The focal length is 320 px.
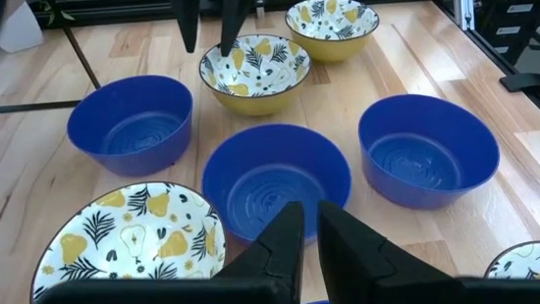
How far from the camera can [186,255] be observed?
260 mm

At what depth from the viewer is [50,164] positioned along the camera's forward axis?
35.5 cm

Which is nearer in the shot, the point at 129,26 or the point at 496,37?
the point at 129,26

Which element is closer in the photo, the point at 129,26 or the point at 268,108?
the point at 268,108

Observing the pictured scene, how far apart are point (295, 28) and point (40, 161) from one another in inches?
14.19

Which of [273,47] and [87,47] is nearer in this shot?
[273,47]

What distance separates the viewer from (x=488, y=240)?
26.5 centimetres

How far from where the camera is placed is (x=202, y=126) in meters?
0.382

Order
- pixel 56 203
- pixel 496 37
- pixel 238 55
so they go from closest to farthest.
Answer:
pixel 56 203
pixel 238 55
pixel 496 37

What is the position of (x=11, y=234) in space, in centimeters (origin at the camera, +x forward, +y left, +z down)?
(29.7, 23.8, 7.7)

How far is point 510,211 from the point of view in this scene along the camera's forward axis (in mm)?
283

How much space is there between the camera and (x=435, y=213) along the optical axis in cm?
28.7

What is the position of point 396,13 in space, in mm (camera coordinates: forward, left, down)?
(558, -224, -246)

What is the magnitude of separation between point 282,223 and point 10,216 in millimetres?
343

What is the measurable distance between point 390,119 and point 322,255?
10.85 inches

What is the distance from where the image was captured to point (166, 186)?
253 millimetres

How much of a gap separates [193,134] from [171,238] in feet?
0.469

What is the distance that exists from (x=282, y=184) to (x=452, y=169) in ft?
0.570

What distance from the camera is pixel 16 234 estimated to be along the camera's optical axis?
0.297 metres

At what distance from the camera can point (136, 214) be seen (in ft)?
0.857

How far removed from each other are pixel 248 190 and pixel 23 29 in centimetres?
46.6

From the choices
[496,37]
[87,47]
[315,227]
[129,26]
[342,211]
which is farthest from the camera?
[496,37]

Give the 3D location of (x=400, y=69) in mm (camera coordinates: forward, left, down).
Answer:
(444, -184, -117)
